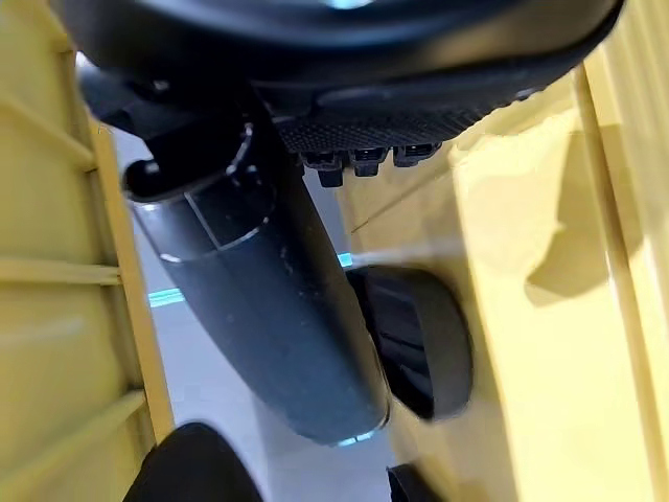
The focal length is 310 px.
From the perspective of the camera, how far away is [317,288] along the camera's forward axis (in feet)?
0.219

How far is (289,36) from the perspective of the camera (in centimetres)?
4.1

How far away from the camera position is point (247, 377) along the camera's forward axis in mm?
84

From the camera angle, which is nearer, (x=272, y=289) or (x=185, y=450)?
(x=272, y=289)

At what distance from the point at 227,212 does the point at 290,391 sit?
5.0 centimetres

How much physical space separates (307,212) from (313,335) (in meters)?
0.026

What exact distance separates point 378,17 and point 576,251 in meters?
0.146

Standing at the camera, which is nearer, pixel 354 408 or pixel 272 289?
pixel 272 289

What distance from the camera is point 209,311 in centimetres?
6.6

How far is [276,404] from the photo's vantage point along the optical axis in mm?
87

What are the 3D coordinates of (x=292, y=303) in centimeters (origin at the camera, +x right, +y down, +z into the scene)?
(-0.8, 0.8, 6.3)

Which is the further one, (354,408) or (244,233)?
(354,408)

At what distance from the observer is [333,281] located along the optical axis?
0.073 meters

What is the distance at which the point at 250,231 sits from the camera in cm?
5.3

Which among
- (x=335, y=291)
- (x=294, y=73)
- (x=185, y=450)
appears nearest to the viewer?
(x=294, y=73)

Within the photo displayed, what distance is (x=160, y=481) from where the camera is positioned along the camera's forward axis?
0.529ft

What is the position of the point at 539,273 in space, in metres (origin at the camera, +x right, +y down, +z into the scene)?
(0.106, 0.006, 0.163)

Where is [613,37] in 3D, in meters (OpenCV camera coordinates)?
(0.101, -0.081, 0.112)

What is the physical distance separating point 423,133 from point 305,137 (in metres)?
0.026

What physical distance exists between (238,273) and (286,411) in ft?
0.162

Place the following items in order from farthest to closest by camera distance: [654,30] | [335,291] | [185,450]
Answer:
[185,450], [654,30], [335,291]

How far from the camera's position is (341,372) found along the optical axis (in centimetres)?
7.7
